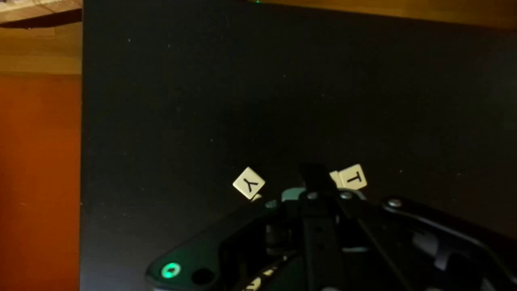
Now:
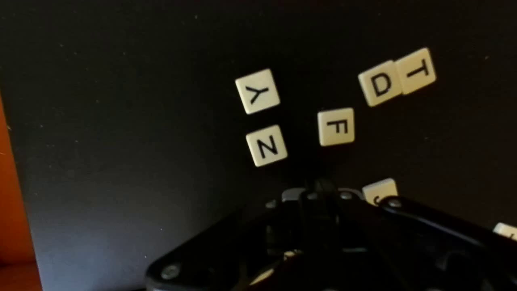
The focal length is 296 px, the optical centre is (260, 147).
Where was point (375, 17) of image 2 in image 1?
[325, 145]
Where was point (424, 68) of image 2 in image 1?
[358, 177]
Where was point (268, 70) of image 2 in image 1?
[256, 173]
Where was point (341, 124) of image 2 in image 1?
hidden
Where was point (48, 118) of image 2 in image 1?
[111, 196]
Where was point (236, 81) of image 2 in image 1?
[238, 177]
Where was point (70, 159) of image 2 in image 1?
[120, 224]
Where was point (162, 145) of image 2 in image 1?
[182, 218]
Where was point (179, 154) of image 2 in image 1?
[193, 225]
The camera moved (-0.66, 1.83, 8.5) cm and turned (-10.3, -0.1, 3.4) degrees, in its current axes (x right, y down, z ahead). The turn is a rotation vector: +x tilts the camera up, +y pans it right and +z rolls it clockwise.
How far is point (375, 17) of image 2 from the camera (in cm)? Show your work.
Same point in image 1: (325, 145)
Lens distortion: small
Without the rotation = (325, 145) rotated by (10.3, 0.1, -3.4) degrees = (325, 87)
Parallax in y = 87 - 17 = 70 px
Pixels from centre = 87 - 147 = -60 px
Depth = (focal length * move down - pixels from centre * move ahead) / parallax = (296 * 1.83 - (-60) * 8.5) / 70 = (541.68 - (-510)) / 70 = 1051.68 / 70 = 15.0 cm
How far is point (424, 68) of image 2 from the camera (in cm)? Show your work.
Same point in image 1: (358, 177)
Lens distortion: small
Without the rotation = (358, 177) rotated by (10.3, 0.1, -3.4) degrees = (359, 118)
Parallax in x = 359 - 424 = -65 px
Pixels from centre = 359 - 260 = 99 px
Depth = (focal length * move right - pixels from centre * move ahead) / parallax = (296 * (-0.66) - 99 * 8.5) / (-65) = (-195.36 - 841.5) / (-65) = -1036.86 / (-65) = 16.0 cm
